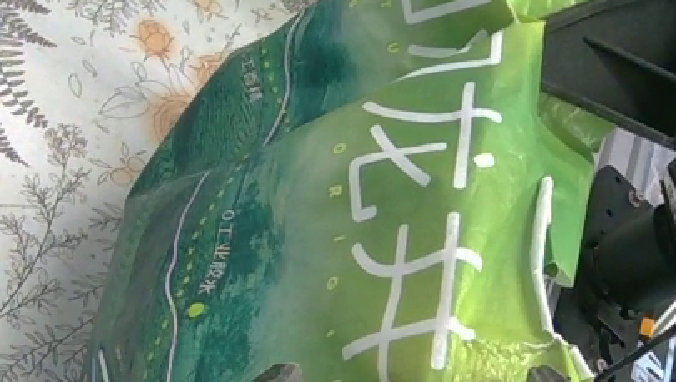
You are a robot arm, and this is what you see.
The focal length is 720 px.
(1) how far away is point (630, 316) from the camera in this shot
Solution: roughly 48.1 centimetres
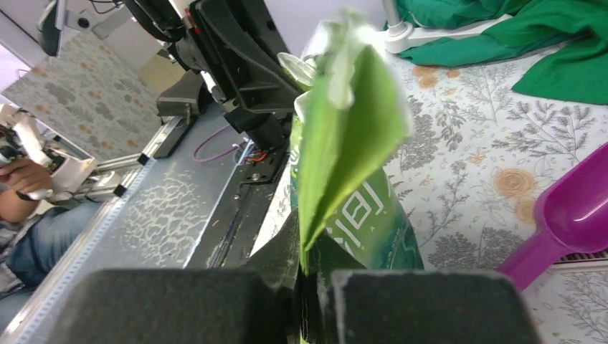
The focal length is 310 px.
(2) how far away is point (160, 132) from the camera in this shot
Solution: roughly 97.5 centimetres
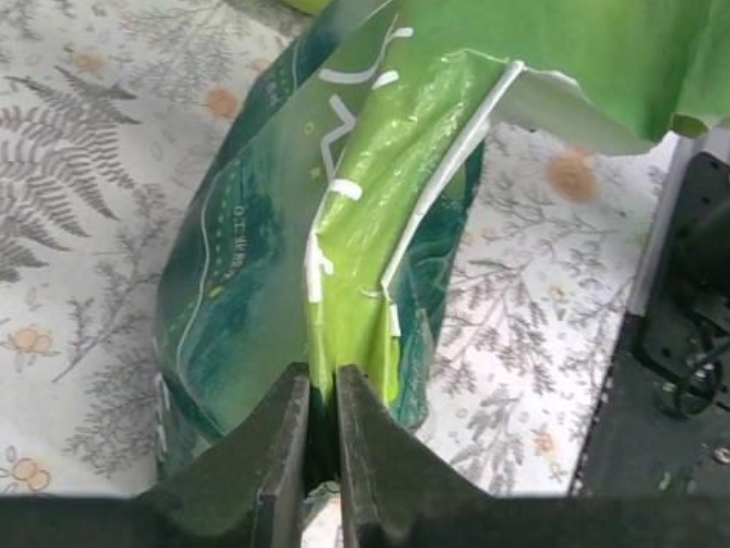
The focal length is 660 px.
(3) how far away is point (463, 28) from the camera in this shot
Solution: roughly 15.5 centimetres
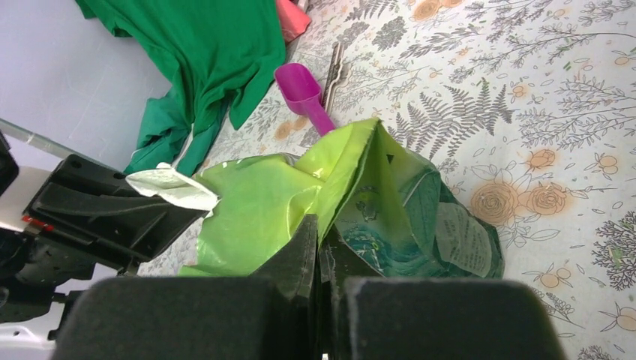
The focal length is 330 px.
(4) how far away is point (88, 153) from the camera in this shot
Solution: roughly 71.6 centimetres
